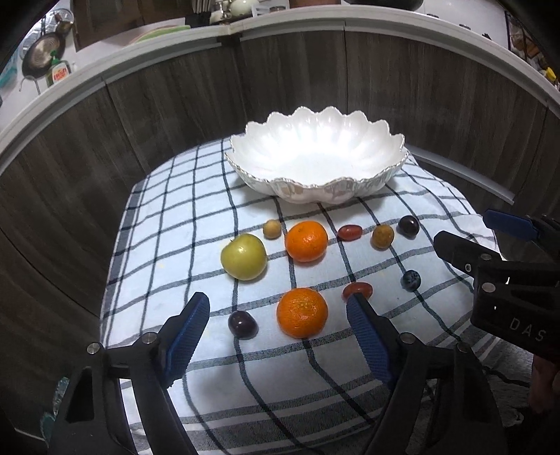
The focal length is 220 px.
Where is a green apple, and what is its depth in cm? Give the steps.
Pixel: (243, 257)
Edge pixels: (227, 273), (263, 243)
Size in pixels = √((263 − 227)² + (273 − 243)²) = 47 px
Physical size ≈ 4.7 cm
Distance from the camera = focal length × physical size ÷ size in pixels = 220 × 4.7 ÷ 47 = 22.0 cm
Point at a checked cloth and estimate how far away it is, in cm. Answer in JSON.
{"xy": [168, 265], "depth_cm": 25.7}
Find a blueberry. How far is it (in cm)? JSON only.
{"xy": [411, 280], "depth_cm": 18.7}
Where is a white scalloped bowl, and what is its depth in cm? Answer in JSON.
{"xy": [316, 163], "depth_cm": 35.3}
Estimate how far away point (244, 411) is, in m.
0.139
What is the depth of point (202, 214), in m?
0.315
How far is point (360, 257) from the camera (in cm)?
23.0
